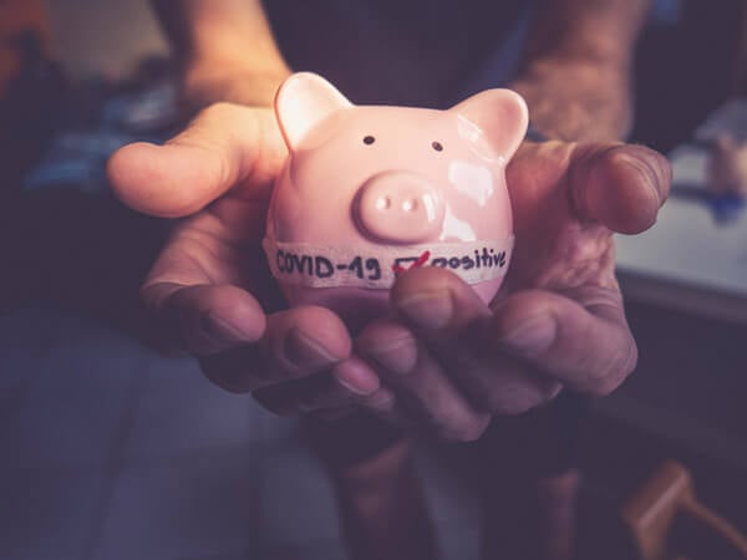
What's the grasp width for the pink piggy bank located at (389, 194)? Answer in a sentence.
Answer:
In reality, the pink piggy bank located at (389, 194) is 90 mm wide.
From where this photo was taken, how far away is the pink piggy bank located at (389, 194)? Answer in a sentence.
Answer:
From the viewpoint of this photo, the pink piggy bank located at (389, 194) is 231 mm away.
